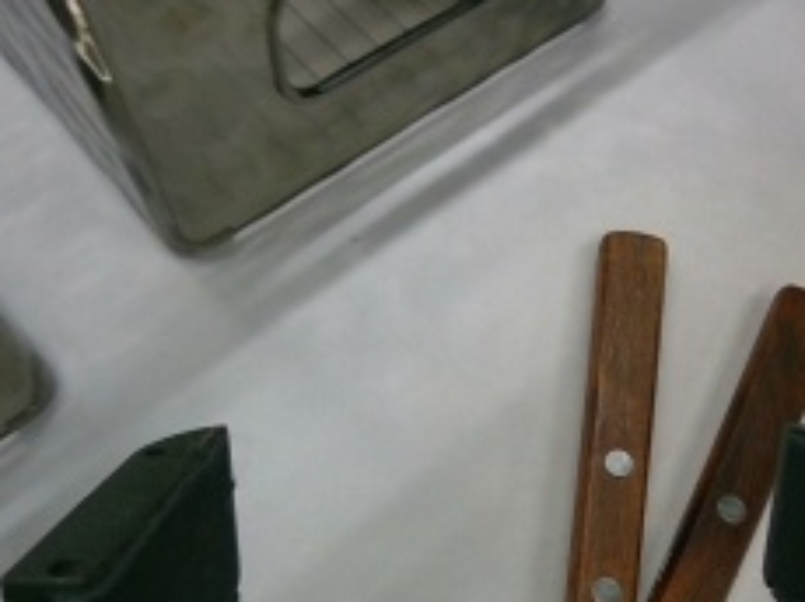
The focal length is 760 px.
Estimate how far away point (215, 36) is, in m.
0.138
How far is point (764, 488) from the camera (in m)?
0.161
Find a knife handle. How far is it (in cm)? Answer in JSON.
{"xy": [631, 253], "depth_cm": 18.1}
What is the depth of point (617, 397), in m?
0.166
